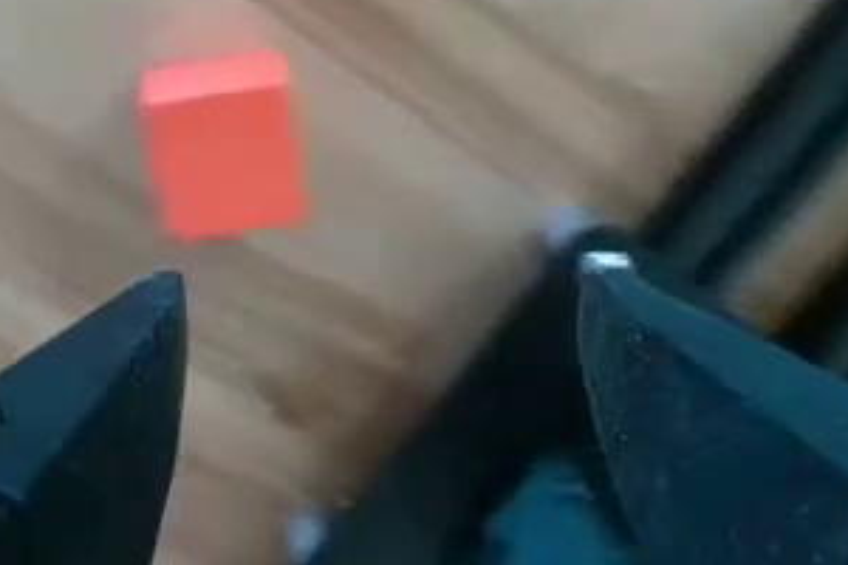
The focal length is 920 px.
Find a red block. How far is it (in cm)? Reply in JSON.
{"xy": [227, 148], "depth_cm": 18.1}
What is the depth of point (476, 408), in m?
0.220
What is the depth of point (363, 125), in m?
0.216
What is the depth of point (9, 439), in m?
0.066
